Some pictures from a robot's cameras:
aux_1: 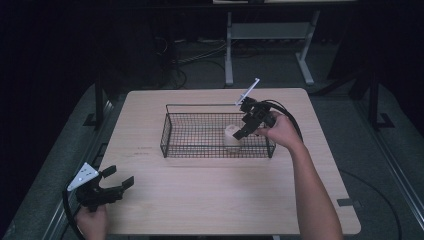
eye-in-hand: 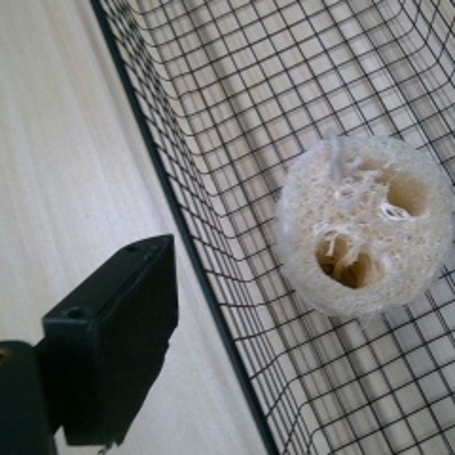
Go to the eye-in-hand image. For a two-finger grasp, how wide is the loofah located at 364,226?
0.060 m
